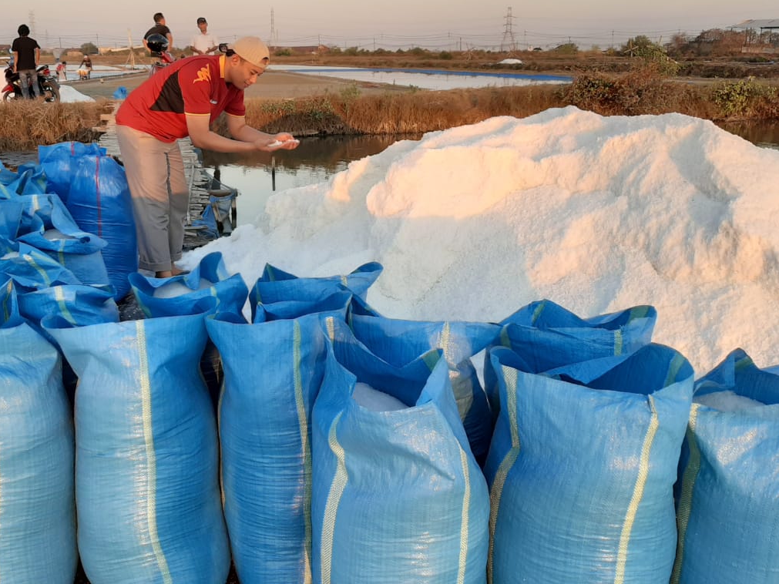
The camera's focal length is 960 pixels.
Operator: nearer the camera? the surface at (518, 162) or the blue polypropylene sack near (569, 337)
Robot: the blue polypropylene sack near (569, 337)
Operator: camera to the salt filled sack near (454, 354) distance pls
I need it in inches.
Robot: approx. 119.5 inches
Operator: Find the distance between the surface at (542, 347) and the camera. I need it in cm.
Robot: approx. 301.2 centimetres
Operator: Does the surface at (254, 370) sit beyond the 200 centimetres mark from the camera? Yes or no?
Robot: yes
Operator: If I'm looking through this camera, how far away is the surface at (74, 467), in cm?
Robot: approx. 308.0 centimetres
